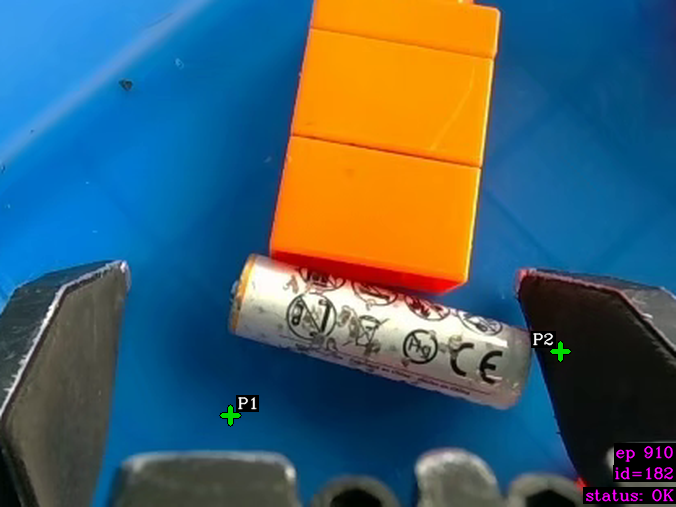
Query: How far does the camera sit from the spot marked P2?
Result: I'd say 0.096 m.
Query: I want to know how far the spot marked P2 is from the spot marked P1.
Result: Estimated: 0.053 m.
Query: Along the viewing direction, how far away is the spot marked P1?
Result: The spot marked P1 sits about 0.107 m away.
